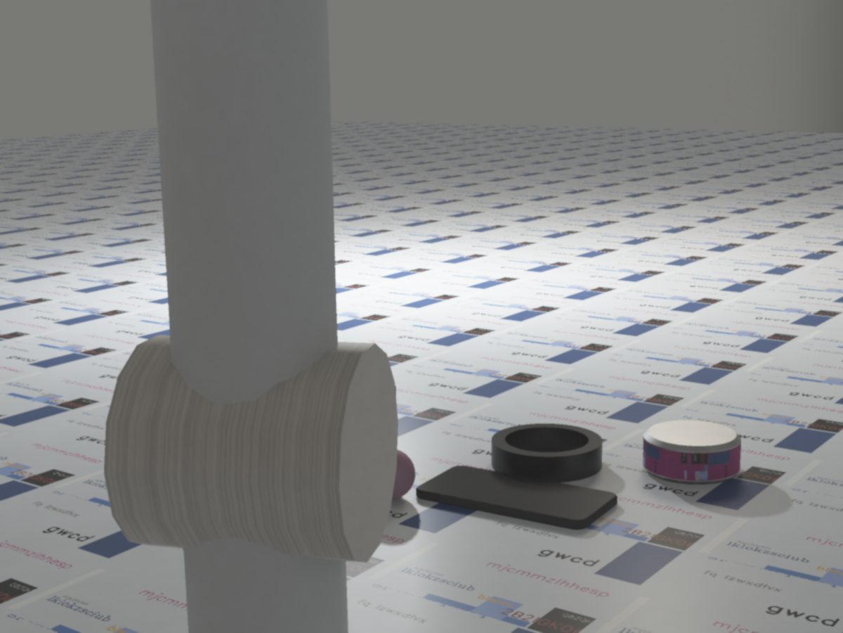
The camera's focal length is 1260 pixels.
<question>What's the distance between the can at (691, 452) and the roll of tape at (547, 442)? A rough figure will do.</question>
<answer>6 inches</answer>
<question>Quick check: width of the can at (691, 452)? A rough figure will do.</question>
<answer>3 inches</answer>
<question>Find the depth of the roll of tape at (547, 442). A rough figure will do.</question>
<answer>47 inches</answer>
